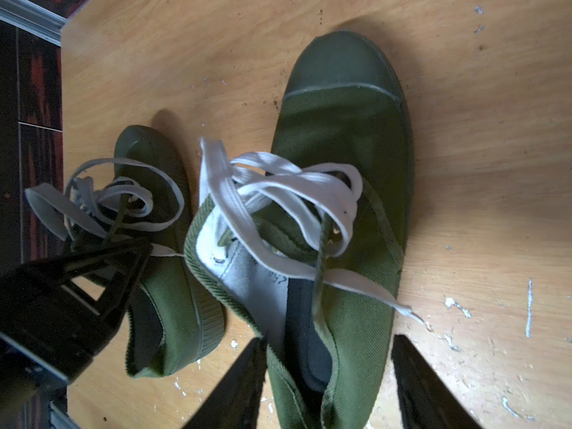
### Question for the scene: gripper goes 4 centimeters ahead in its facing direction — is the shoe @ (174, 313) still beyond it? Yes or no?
Yes

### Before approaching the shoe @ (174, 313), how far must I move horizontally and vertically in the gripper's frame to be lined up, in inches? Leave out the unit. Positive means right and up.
[-5, -3]

